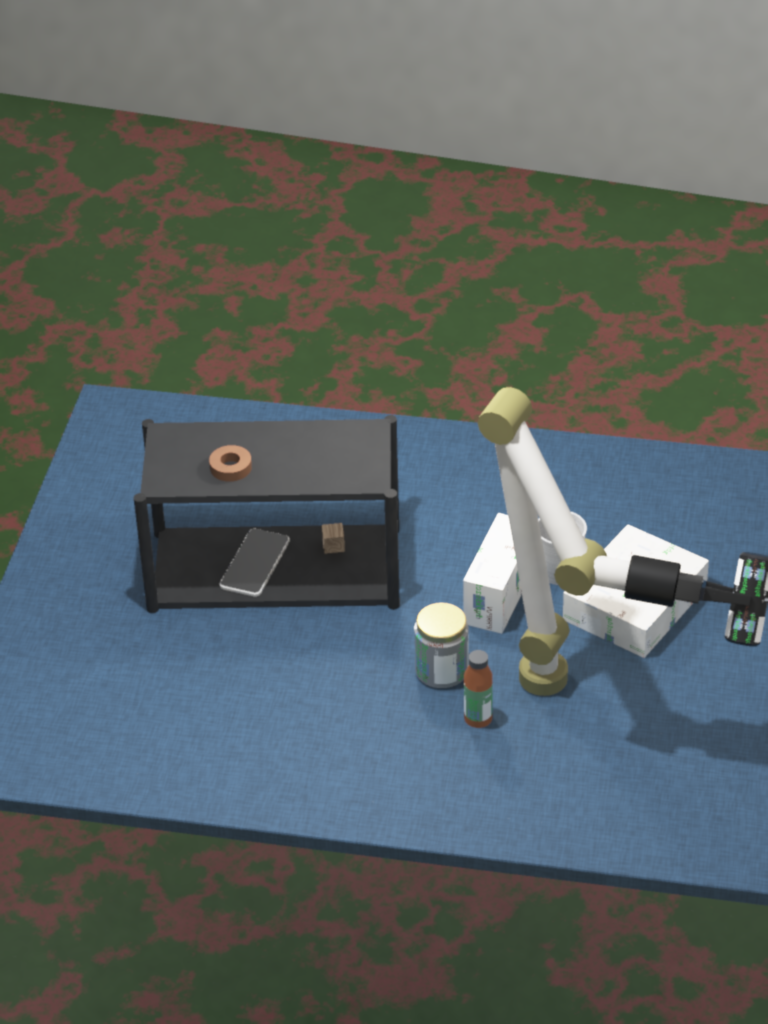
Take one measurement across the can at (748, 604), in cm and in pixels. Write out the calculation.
True size ≈ 13.6 cm
Endpoints: (741, 644), (758, 554)
Size in the image = √((758 − 741)² + (644 − 554)²) = 92 px
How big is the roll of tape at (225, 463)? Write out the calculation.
True size ≈ 6.4 cm
Endpoints: (210, 465), (250, 461)
Size in the image = √((250 − 210)² + (465 − 461)²) = 40 px
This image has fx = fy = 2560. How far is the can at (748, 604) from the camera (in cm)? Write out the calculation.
Depth = focal length × true size ÷ size in the image = 2560 × 13.6 ÷ 92 = 378.4 cm
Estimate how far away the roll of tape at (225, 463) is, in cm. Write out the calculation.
Depth = focal length × true size ÷ size in the image = 2560 × 6.4 ÷ 40 = 409.6 cm
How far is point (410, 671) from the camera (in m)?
4.139
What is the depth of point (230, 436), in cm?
420.0
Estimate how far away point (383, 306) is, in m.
6.265
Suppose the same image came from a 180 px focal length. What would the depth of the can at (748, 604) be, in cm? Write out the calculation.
Depth = focal length × true size ÷ size in the image = 180 × 13.6 ÷ 92 = 26.6 cm
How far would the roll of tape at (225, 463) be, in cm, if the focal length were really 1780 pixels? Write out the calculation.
Depth = focal length × true size ÷ size in the image = 1780 × 6.4 ÷ 40 = 284.8 cm
